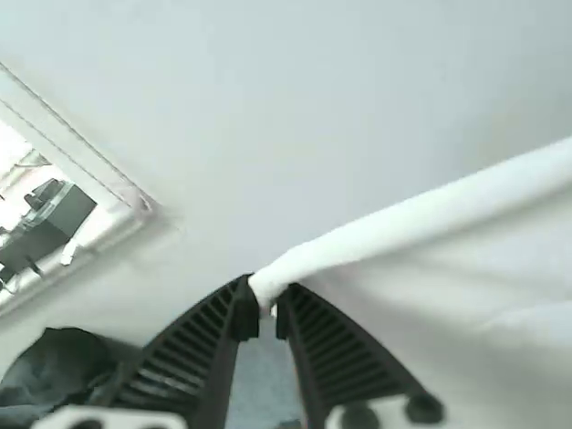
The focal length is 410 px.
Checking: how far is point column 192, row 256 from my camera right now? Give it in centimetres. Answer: 60.0 centimetres.
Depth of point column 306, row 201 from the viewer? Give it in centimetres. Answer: 53.5 centimetres.
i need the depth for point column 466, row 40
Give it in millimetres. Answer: 415 millimetres.
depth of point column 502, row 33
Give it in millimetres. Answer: 411 millimetres.
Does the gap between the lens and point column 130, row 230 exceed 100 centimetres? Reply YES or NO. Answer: NO.
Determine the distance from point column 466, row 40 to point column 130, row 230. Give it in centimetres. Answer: 46.0 centimetres.
